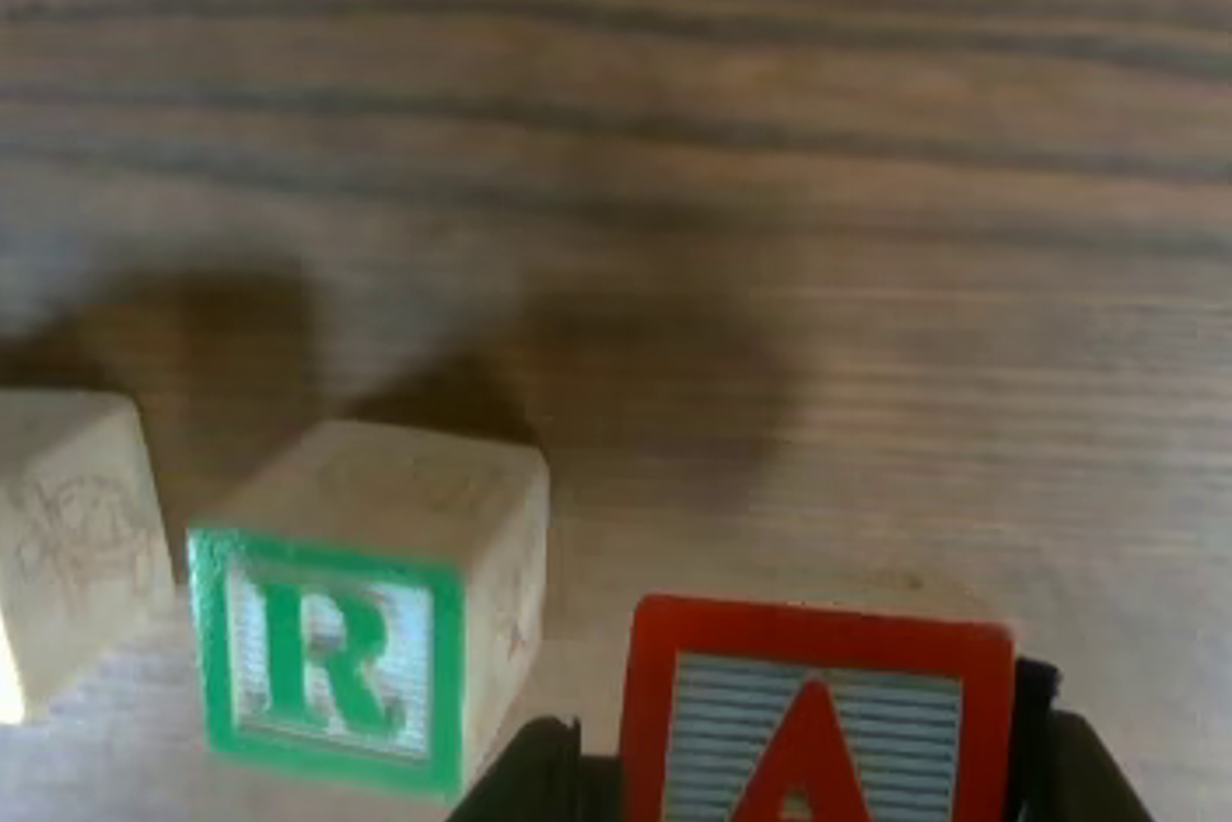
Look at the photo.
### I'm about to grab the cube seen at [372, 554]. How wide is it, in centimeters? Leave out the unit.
3.8

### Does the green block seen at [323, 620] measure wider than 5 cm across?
no

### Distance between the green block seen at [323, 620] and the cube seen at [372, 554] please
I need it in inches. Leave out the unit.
0.3

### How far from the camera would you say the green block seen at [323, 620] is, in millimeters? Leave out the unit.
113

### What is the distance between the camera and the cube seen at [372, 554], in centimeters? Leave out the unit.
11.3

